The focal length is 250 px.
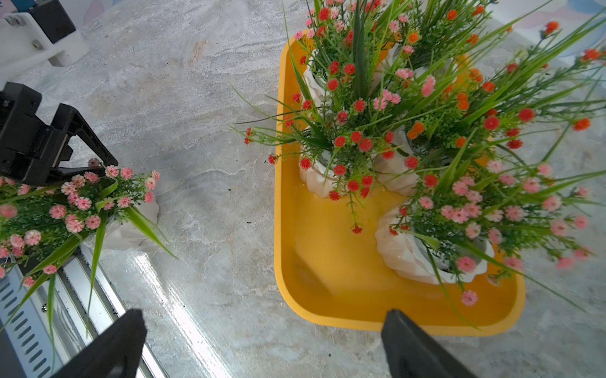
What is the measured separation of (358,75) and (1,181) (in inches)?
11.70

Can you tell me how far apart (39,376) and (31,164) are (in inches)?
11.17

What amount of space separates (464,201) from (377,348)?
21.1cm

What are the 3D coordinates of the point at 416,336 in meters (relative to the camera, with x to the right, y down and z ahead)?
(0.033, 0.041, 0.084)

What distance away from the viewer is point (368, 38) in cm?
23.2

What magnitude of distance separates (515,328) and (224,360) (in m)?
0.368

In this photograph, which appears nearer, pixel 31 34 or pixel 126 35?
pixel 31 34

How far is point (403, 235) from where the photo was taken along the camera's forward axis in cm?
29.9

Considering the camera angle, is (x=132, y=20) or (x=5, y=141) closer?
(x=5, y=141)

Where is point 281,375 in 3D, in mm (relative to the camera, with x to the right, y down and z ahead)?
(-30, 211, 313)

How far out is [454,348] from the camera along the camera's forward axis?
1.148ft

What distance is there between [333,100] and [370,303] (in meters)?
0.241

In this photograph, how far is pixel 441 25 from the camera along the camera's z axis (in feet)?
0.928

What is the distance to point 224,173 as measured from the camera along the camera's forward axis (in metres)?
0.373

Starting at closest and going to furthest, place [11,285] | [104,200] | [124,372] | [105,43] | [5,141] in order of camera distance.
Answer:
[124,372] < [5,141] < [104,200] < [11,285] < [105,43]

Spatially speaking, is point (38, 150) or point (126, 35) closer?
point (38, 150)

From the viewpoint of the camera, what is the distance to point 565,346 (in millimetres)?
368

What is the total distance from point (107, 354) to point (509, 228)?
0.871 ft

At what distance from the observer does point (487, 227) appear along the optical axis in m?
0.229

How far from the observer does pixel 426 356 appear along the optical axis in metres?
0.078

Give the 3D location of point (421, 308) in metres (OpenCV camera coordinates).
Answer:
(0.143, 0.139, 0.346)

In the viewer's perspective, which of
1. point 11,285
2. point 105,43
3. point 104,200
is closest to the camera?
point 104,200

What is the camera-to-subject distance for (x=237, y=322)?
12.66 inches
